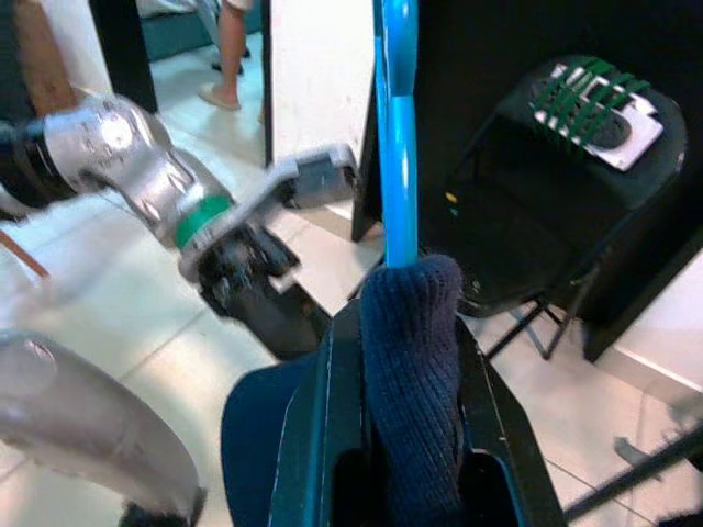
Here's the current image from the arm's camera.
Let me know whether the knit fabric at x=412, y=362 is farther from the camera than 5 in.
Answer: No
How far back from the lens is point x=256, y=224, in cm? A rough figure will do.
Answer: 26 cm
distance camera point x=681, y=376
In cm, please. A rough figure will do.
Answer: 105 cm
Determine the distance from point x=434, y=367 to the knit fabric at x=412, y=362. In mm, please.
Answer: 4 mm
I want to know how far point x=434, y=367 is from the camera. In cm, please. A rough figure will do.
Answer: 7 cm
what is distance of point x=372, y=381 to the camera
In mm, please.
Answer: 68 mm
